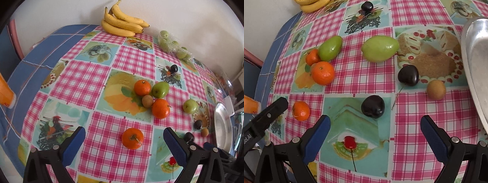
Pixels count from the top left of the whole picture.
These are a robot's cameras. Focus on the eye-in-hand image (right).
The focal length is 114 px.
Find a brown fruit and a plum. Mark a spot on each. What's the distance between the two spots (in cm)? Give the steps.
Brown fruit: at (436, 89), depth ≈ 11.9 cm
Plum: at (373, 106), depth ≈ 13.5 cm
Difference across the image ≈ 7.7 cm
Depth difference = 13.5 - 11.9 = 1.6 cm
Distance = √(difference across the image² + depth difference²) = √(7.7² + 1.6²) = 7.9 cm
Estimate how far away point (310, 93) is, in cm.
20.2
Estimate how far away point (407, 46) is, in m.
0.172
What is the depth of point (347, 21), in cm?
24.1
